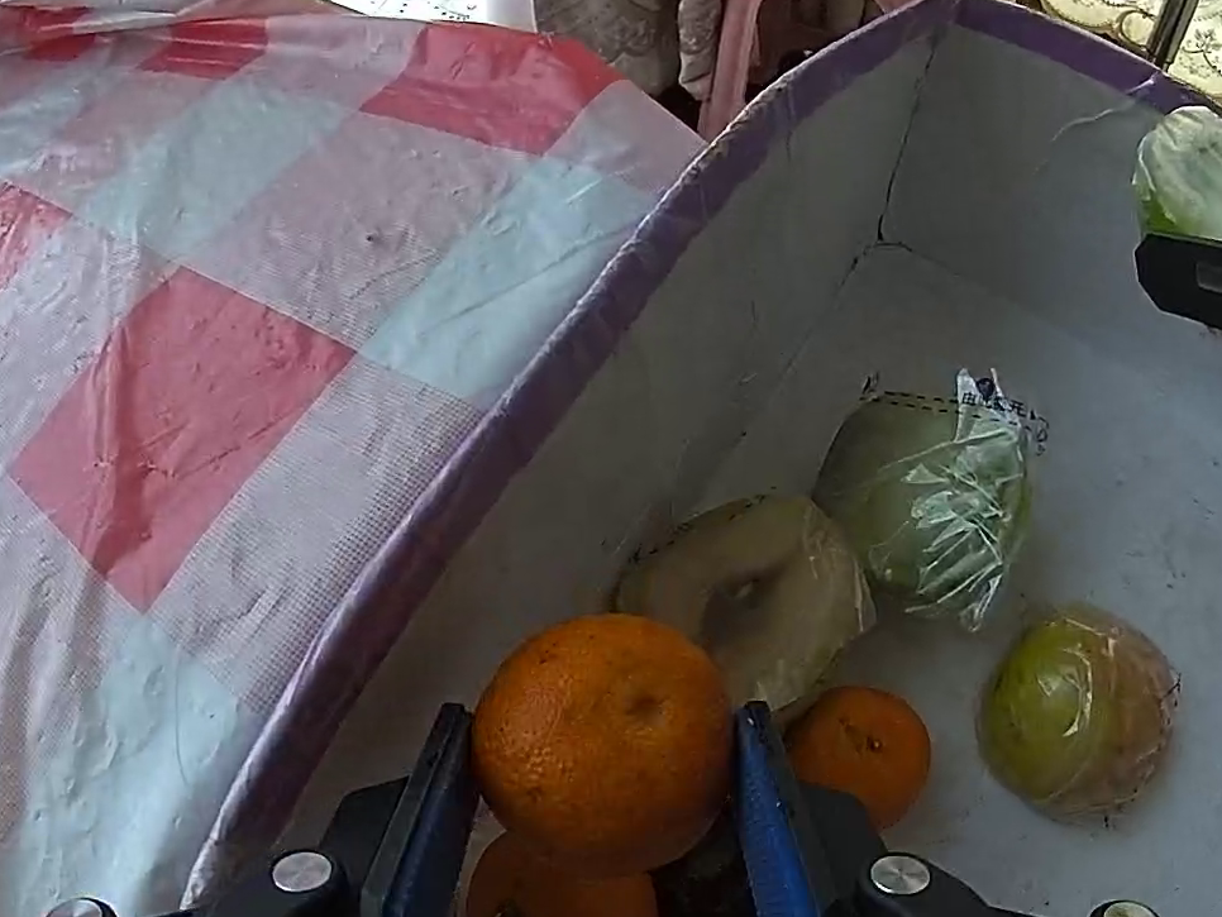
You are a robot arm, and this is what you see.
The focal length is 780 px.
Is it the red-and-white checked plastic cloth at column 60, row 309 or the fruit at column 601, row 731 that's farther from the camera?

The red-and-white checked plastic cloth.

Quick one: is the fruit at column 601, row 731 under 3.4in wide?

Yes.

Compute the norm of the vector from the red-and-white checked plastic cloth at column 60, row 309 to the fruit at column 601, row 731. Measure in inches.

5.7in.

